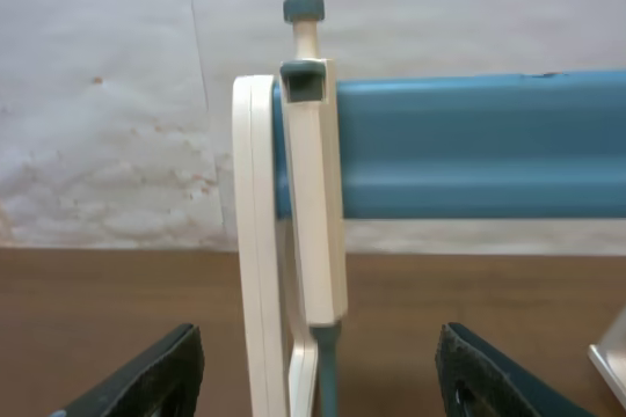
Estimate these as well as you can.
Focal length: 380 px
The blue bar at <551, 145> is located 15 centimetres from the end effector's fingertips.
